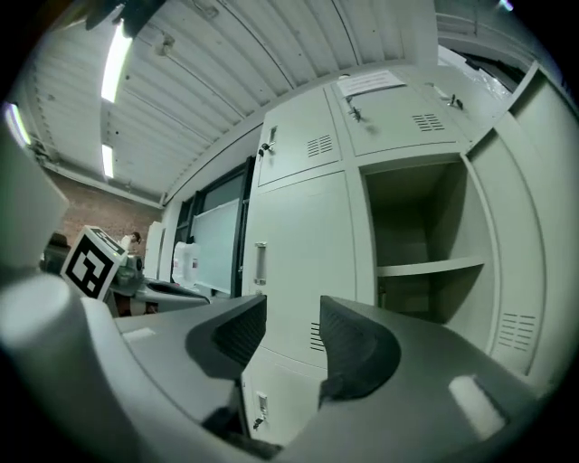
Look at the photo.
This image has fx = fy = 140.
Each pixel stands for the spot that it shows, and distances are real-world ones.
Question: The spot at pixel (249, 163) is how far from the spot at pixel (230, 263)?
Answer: approx. 133.9 cm

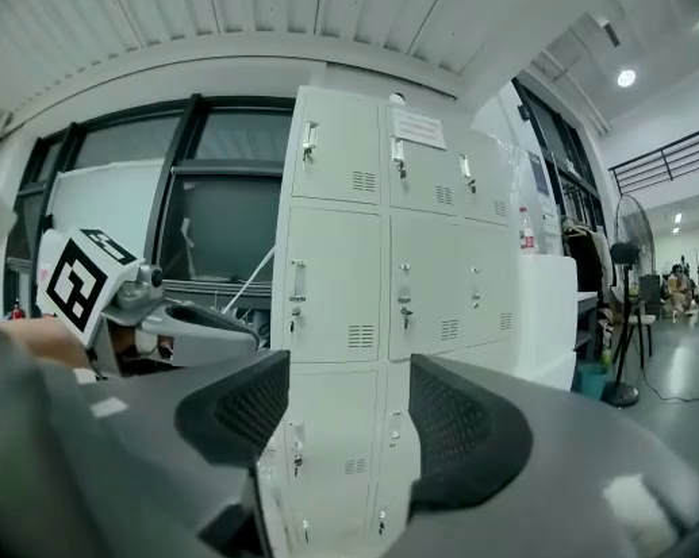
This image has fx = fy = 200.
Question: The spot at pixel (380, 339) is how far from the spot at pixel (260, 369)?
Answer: approx. 51.9 cm

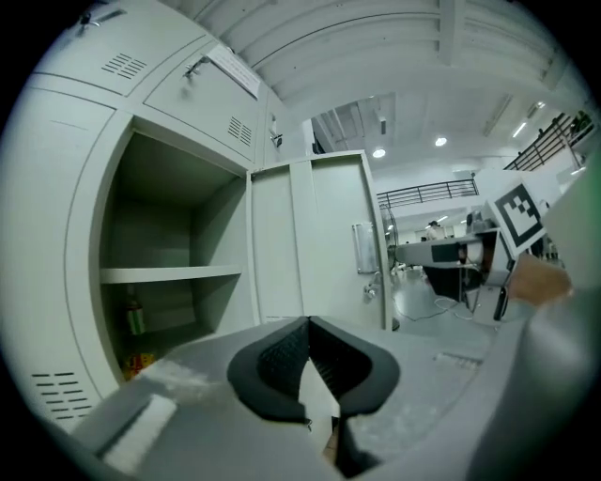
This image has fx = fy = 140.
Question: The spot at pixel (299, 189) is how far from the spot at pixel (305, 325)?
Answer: approx. 24.4 cm

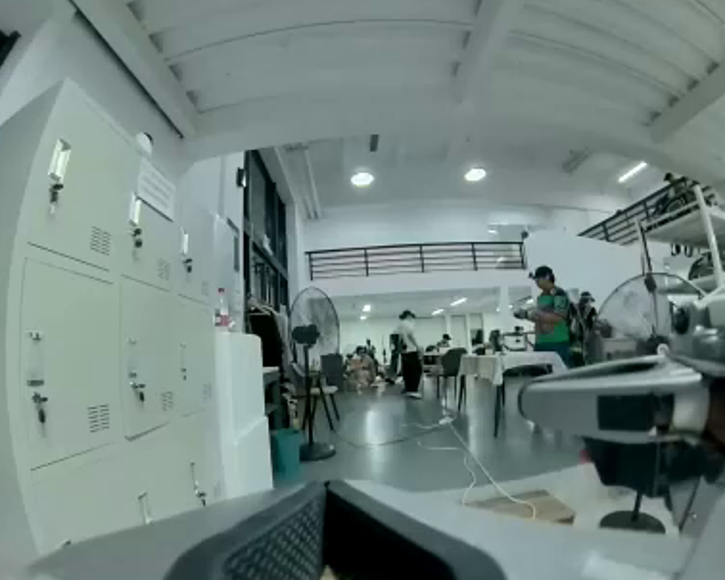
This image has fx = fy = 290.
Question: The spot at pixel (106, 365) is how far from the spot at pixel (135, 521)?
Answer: approx. 44.2 cm

